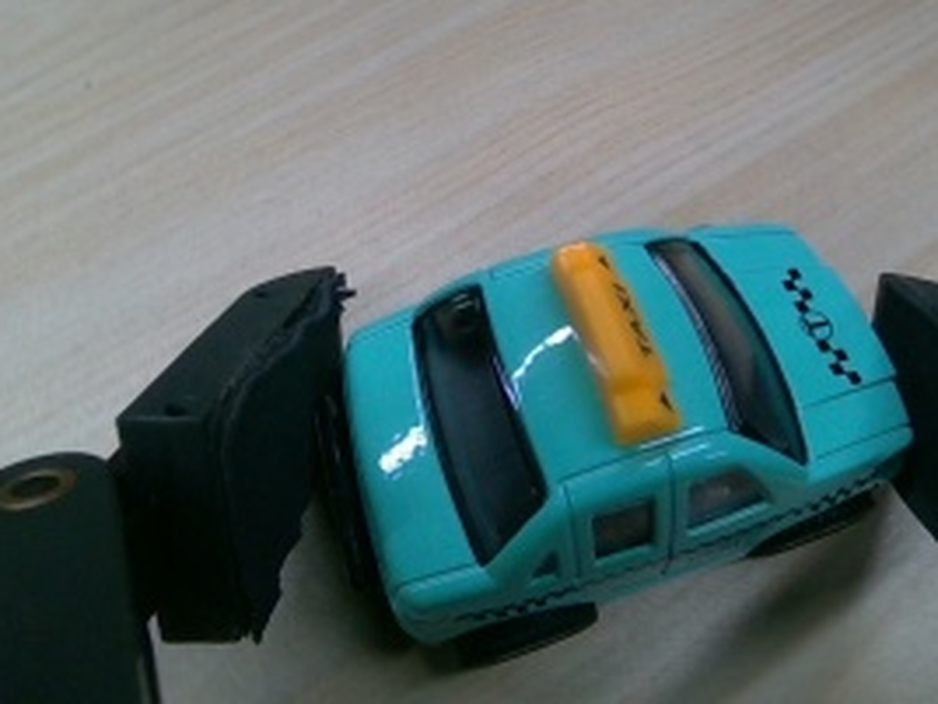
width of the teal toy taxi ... 3.5 cm
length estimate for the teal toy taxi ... 6.0 cm
